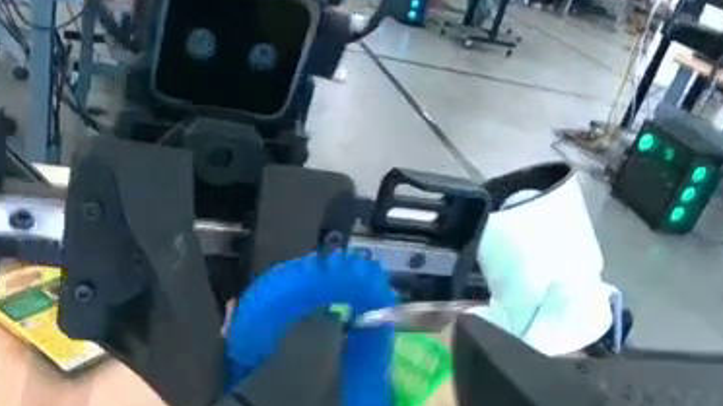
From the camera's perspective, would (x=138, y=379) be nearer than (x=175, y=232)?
No

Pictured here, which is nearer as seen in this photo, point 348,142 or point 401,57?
point 348,142

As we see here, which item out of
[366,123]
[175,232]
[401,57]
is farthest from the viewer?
[401,57]

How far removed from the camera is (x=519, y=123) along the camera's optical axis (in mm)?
4360

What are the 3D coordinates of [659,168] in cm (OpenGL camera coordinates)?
(160.7, 18.6, -345.3)

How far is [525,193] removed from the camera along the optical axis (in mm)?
576

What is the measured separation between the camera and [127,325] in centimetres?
16.5

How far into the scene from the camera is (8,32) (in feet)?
8.74

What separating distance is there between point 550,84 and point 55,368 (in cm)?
516.1

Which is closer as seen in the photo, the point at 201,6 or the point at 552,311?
the point at 201,6

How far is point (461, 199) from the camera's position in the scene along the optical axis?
0.22 m

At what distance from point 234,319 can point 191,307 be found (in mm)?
13

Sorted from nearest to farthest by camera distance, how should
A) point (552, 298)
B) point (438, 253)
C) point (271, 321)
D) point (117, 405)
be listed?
point (271, 321), point (438, 253), point (117, 405), point (552, 298)

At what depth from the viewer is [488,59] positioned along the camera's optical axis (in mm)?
5356

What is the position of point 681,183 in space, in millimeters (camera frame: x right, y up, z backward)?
(1660, 98, -3325)

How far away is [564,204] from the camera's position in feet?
1.74

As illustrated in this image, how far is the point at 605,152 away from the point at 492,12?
184.4 centimetres

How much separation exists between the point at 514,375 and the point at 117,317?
0.408 ft

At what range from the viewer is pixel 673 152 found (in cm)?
338.4

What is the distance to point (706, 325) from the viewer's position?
2639mm

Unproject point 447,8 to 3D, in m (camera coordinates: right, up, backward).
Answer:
(0.725, 1.635, -5.438)

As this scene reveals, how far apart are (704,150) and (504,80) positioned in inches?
81.58

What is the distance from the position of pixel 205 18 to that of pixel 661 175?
11.978 feet
